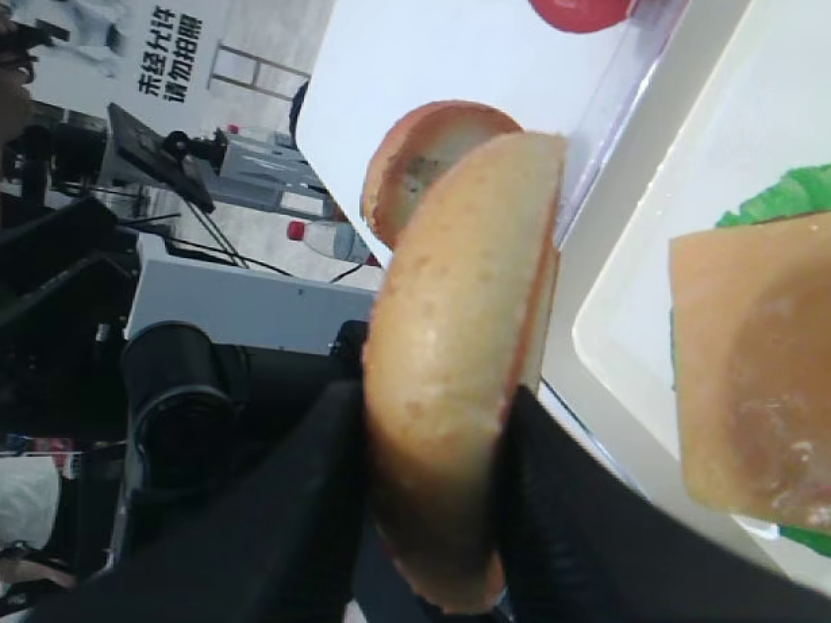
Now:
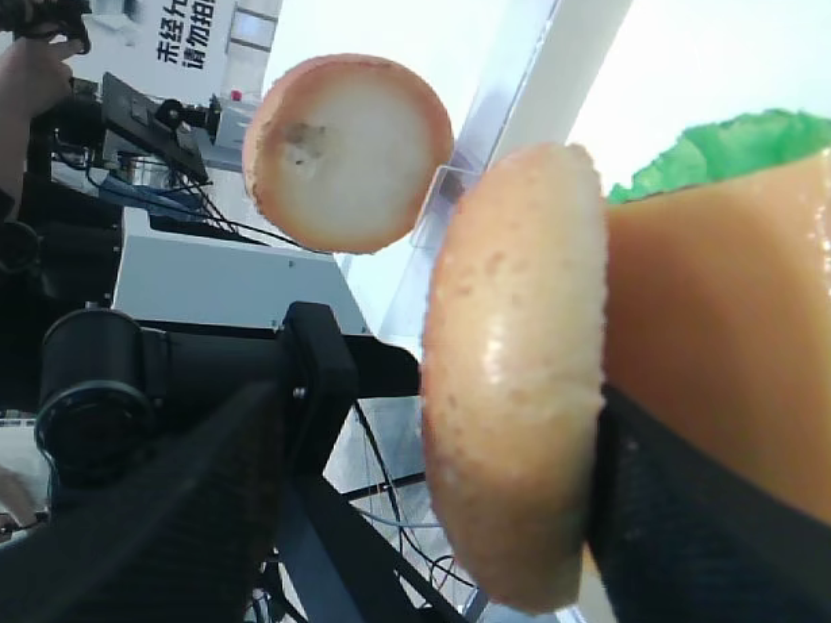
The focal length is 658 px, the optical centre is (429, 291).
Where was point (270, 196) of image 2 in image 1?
[386, 218]
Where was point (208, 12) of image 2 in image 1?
[191, 48]
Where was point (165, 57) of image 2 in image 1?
[146, 89]
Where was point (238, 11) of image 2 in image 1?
[221, 48]
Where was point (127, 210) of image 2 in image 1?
[143, 236]
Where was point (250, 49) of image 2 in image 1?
[230, 85]
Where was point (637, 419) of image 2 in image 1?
on the gripper
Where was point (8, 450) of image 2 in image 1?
out of view
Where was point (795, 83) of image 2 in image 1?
out of view
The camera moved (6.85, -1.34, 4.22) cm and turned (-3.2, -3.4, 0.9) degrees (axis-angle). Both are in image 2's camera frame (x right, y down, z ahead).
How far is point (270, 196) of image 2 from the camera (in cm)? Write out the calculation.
Match in image 1: (386, 218)
Lens distortion: small
Without the rotation = (386, 218) rotated by (3.2, 3.4, -0.9) degrees = (423, 181)
Disparity in x = 423 - 270 = 153 px
Pixels from centre = 423 - 429 = -6 px
Depth = (focal length · move right - pixels from centre · move ahead) / disparity = (658 · 6.85 - (-6) · 4.22) / 153 = (4507.3 - (-25.32)) / 153 = 4532.62 / 153 = 29.6 cm
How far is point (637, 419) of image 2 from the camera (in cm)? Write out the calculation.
Match in image 1: it moves with the camera, so can't triangulate
Depth by eye ≈ 10.1 cm
